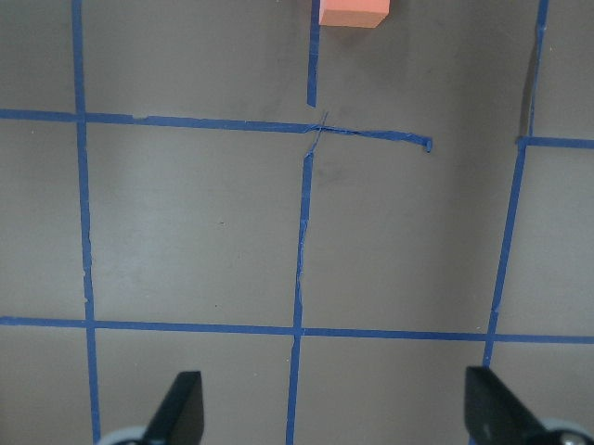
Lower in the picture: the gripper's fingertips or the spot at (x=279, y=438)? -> The spot at (x=279, y=438)
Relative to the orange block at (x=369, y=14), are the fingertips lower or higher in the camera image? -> Lower
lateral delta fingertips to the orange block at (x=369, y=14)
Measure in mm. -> Right 51 mm
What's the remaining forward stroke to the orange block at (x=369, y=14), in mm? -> Around 263 mm
